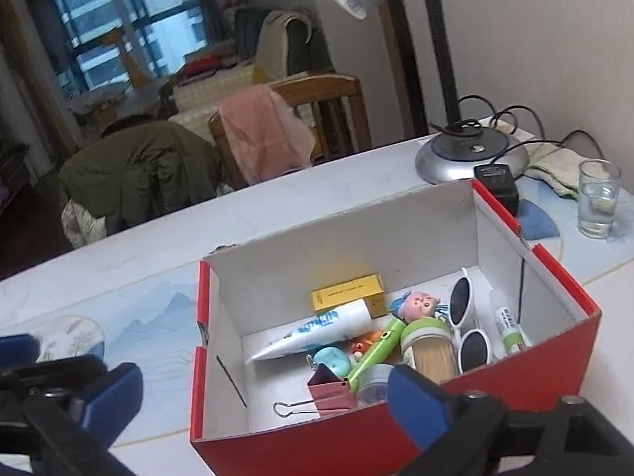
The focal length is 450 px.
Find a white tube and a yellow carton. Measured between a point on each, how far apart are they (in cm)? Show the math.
White tube: at (348, 320), depth: about 40.4 cm
Yellow carton: at (368, 287), depth: about 43.6 cm
Difference across the image: about 3.8 cm
Depth difference = 43.6 - 40.4 = 3.2 cm
Total distance = sqrt(difference across the image^2 + depth difference^2) = sqrt(3.8^2 + 3.2^2) = 5.0 cm
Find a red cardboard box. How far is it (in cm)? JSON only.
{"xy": [415, 238], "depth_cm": 43.3}
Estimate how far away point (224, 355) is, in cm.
38.6
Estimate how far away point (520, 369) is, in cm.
24.4
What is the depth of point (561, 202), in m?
0.493
